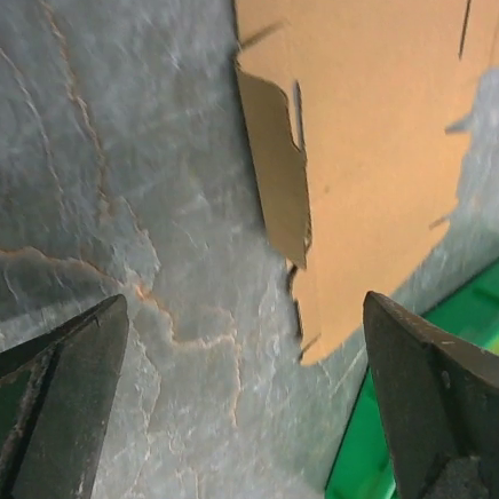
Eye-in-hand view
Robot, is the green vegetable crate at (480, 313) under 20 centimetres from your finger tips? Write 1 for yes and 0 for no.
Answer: 0
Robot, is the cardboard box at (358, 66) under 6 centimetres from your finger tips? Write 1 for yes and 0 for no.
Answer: 0
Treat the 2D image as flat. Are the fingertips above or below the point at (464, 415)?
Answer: above
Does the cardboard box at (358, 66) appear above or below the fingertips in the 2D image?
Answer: above
